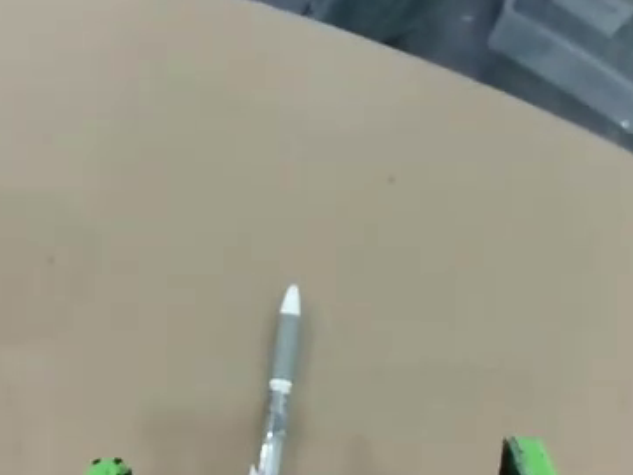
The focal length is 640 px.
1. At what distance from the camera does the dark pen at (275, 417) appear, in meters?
about 0.303 meters
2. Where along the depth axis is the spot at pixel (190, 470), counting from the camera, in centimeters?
about 29.2 centimeters
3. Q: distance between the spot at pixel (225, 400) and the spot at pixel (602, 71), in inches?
about 59.8 inches
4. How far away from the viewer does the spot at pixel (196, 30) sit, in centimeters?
about 38.4 centimeters
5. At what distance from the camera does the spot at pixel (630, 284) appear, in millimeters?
about 381 millimeters
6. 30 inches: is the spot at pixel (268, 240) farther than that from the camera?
no
